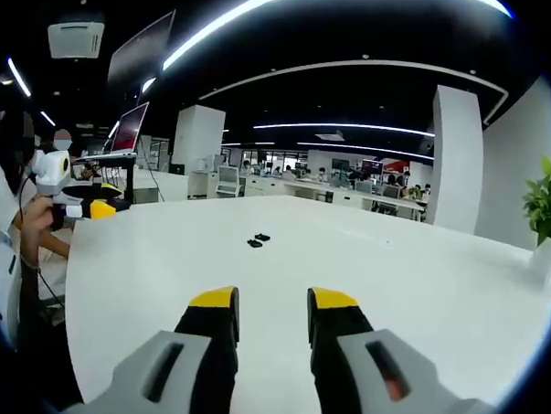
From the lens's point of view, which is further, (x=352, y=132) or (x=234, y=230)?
(x=352, y=132)

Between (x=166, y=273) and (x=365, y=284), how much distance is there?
0.291 meters

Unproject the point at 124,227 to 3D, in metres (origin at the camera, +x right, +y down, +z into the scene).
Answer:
(-0.348, 0.047, 0.344)

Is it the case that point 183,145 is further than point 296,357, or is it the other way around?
point 183,145

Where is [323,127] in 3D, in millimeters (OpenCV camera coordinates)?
(1268, -2125, 4745)

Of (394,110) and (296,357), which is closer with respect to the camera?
(296,357)

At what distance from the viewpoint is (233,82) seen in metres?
3.454

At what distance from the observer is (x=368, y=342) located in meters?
0.061

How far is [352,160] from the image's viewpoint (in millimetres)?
4703

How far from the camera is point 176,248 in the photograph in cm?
30.9

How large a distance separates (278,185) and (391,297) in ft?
9.710

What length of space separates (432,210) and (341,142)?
3.319 metres

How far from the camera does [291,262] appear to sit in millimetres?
318

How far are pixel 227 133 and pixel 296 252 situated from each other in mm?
5967

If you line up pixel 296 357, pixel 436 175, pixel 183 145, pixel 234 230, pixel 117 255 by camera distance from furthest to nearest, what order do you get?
pixel 183 145, pixel 436 175, pixel 234 230, pixel 117 255, pixel 296 357

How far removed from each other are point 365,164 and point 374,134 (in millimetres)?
865

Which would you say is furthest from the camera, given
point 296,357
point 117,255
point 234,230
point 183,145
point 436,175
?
point 183,145

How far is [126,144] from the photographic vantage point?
0.667 m

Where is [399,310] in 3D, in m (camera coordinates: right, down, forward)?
(0.165, 0.137, 0.190)

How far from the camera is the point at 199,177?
4548 millimetres

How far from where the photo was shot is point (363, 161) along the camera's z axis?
14.889ft

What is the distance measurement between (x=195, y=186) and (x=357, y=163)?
421.1cm

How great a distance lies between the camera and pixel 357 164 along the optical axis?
15.249 ft
